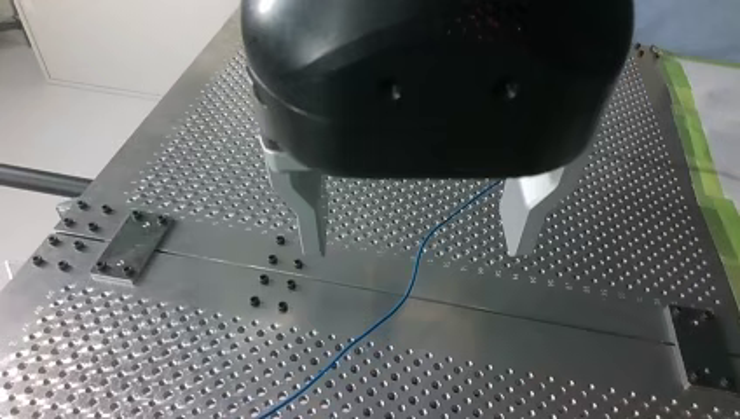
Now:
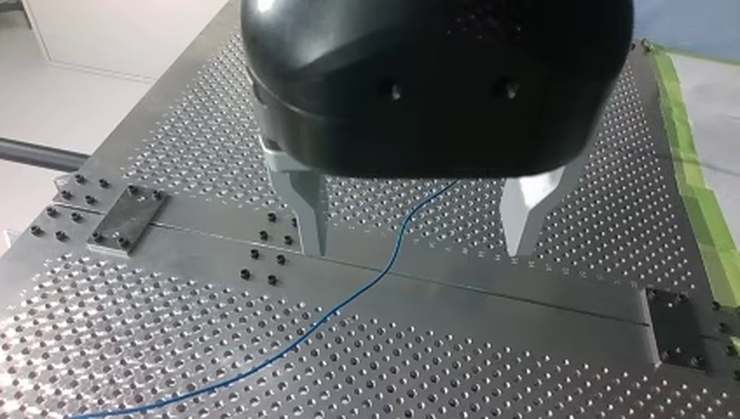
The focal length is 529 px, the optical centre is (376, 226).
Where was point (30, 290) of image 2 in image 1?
[33, 324]
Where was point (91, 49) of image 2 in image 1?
[92, 67]
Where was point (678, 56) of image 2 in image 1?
[687, 62]
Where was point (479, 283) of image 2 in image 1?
[497, 305]
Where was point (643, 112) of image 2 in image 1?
[655, 121]
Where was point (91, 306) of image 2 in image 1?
[96, 339]
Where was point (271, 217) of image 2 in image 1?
[280, 240]
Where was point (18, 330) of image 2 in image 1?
[20, 368]
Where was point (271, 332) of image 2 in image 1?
[283, 363]
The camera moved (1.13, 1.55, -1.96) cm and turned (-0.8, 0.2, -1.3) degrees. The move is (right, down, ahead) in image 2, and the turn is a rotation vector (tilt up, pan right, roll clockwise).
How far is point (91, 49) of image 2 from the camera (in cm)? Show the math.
In image 1: (92, 67)
Lens distortion: small
Corrected for the turn = (92, 67) rotated by (0.8, -0.2, 1.3) degrees = (92, 52)
Shift in y = 52 − 49 = 3 px, too small to triangulate
Depth by eye ≈ 190.2 cm
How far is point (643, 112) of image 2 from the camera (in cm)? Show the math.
In image 1: (655, 121)
Lens distortion: small
Corrected for the turn = (655, 121) rotated by (0.8, -0.2, 1.3) degrees = (656, 120)
Shift in x = 656 − 643 = 13 px
Pixels from centre = 656 − 376 = 280 px
Depth = (focal length × move right − pixels from centre × move ahead) / shift = (529 × 1.13 − 280 × (-1.96)) / 13 = (597.77 − (-548.8)) / 13 = 1146.57 / 13 = 88.2 cm
